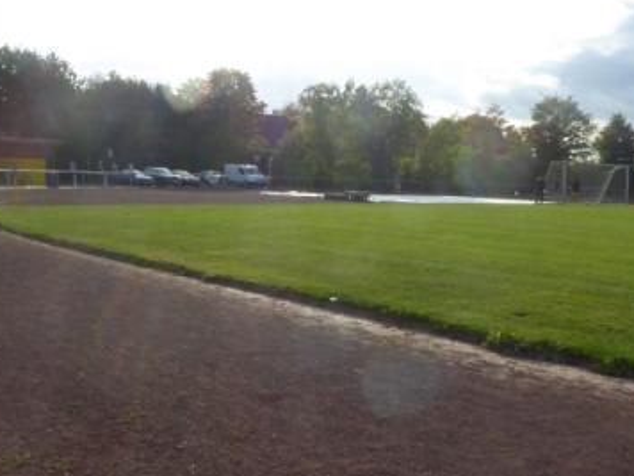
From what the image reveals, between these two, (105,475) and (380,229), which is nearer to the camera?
(105,475)

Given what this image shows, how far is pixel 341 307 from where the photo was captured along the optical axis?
461 inches

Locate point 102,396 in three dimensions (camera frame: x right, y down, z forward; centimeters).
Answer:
(-177, 131, 713)

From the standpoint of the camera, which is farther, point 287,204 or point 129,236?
point 287,204

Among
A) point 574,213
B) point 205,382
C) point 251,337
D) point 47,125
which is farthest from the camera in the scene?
point 47,125

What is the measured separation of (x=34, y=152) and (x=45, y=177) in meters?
14.0

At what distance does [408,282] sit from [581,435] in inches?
277

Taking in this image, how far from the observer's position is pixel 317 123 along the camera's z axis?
78.9 meters

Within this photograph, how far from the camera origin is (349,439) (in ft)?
19.9

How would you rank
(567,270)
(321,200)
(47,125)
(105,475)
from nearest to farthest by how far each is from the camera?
(105,475) < (567,270) < (321,200) < (47,125)

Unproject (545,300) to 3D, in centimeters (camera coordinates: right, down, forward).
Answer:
(312, 85, 1145)

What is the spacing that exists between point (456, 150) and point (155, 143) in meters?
28.1

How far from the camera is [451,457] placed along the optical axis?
18.7 feet

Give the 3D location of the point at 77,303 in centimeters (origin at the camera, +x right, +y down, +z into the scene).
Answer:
(-323, 89, 1171)

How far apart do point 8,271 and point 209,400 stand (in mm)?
9012

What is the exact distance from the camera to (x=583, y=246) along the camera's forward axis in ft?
63.1

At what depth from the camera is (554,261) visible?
16.1 m

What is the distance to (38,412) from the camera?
6675 mm

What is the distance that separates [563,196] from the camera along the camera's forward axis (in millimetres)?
62169

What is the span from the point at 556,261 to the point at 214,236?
8.74 meters

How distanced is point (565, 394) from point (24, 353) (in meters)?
5.28

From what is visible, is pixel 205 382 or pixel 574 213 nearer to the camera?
pixel 205 382

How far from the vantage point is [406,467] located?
18.0ft
